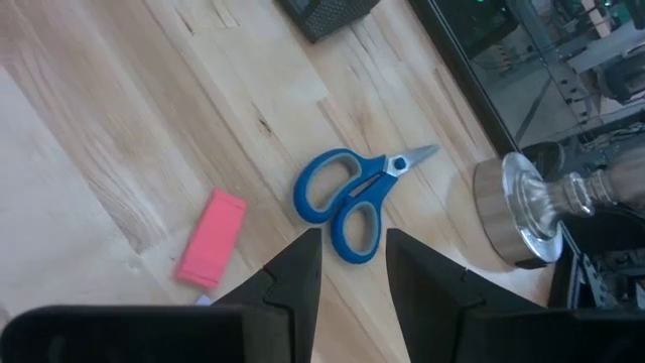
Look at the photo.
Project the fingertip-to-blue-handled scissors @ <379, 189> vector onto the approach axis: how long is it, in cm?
around 13.1cm

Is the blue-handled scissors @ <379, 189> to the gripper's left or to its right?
right

